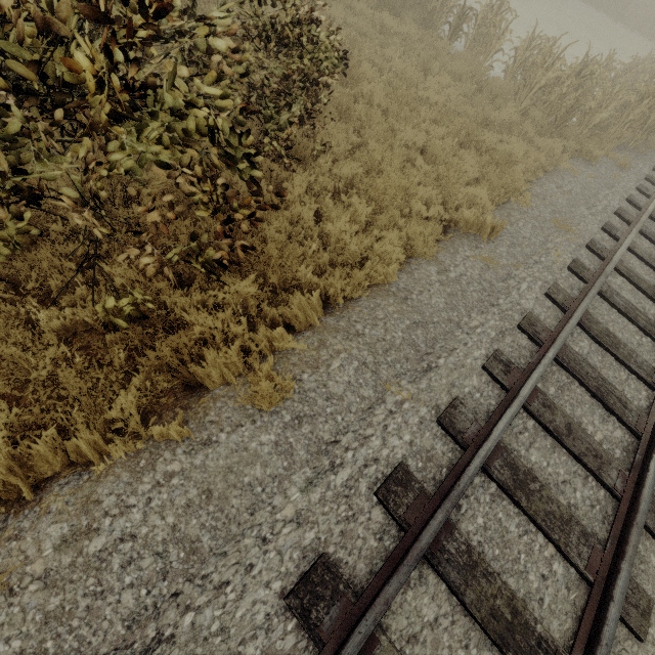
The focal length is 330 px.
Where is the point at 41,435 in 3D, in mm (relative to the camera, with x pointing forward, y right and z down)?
(3053, -2666, 1006)

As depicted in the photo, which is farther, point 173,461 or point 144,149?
point 173,461

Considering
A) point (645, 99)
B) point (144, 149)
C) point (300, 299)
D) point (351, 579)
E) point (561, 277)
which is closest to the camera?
point (144, 149)

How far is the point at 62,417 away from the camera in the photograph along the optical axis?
2.88 meters

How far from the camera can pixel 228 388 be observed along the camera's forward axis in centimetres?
332

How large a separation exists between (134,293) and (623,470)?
5719 millimetres

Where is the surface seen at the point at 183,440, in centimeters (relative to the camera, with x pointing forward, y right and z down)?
(293, -129, 101)

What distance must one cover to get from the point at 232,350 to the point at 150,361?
79 cm

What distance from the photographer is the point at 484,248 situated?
5527mm

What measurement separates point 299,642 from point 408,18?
602 inches

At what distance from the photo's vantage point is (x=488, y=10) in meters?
11.0

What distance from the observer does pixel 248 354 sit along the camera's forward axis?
12.7ft

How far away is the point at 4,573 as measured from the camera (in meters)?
2.23

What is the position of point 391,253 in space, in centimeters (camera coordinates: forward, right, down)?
(520, 102, -118)

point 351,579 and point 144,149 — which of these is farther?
point 351,579

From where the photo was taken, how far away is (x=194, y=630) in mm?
2215

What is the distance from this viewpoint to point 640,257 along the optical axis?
21.1ft

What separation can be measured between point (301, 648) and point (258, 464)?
50.5 inches

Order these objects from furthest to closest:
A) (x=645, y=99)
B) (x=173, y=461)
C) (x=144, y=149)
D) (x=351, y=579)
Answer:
1. (x=645, y=99)
2. (x=173, y=461)
3. (x=351, y=579)
4. (x=144, y=149)

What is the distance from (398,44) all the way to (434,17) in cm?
343

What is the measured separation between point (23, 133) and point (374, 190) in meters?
4.32

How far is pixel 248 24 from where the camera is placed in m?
4.21

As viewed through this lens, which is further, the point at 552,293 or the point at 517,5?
the point at 517,5
